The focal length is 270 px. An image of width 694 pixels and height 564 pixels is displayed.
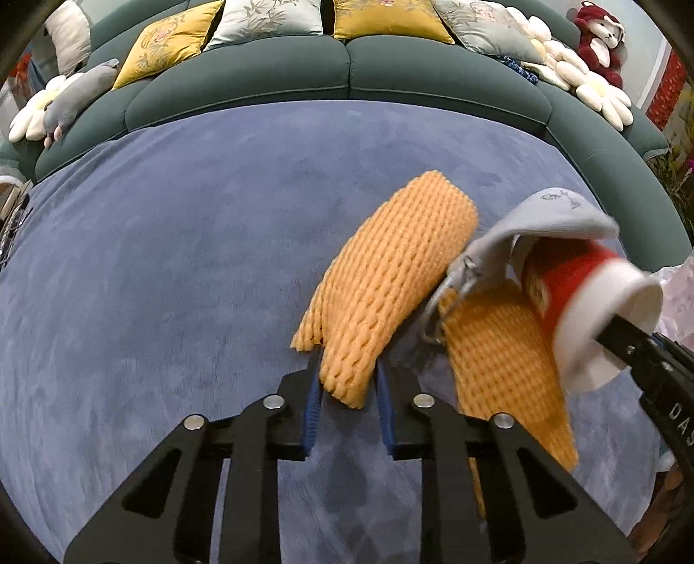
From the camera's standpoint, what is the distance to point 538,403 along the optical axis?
0.10m

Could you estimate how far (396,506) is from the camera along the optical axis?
9.4 centimetres

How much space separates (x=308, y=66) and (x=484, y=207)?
25.30 inches

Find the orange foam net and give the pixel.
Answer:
(390, 277)

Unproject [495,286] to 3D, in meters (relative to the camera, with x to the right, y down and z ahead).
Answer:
(0.082, 0.003, 0.132)

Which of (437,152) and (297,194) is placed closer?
(297,194)

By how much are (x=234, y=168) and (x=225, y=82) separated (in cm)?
58.9

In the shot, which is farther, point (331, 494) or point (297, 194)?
point (297, 194)

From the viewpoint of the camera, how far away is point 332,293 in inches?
4.83

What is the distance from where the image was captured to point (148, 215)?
170 mm

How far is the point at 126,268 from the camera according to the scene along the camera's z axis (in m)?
0.15

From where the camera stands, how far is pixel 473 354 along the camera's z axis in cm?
12.1

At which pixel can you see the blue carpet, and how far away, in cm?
[173, 260], 15.2 cm

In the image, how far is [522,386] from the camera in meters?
0.10

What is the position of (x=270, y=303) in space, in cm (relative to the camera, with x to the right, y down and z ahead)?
(-4.3, 1.3, 14.2)

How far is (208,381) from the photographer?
11.9cm

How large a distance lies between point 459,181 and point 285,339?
0.18m

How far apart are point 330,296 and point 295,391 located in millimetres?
49

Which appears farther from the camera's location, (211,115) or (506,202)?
(211,115)

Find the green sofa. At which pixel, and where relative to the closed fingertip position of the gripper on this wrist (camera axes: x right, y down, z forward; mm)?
(347, 73), offset (-2, -578, 415)
